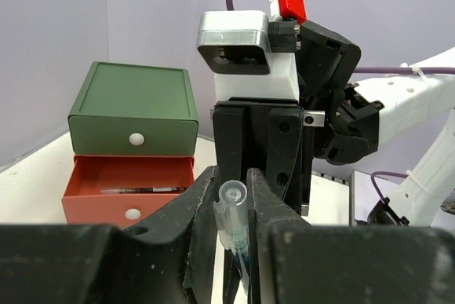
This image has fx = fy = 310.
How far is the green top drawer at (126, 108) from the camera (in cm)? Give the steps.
True size ~ 17.9 cm
Edge pixels: (71, 108), (195, 109)
Size in the image = sqrt((195 - 71)**2 + (109 - 108)**2) = 124 px
Distance = focal length * true size / size in the image = 310 * 17.9 / 124 = 44.8 cm
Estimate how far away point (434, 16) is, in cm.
61.1
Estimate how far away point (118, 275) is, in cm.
4.1
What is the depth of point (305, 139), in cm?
21.6
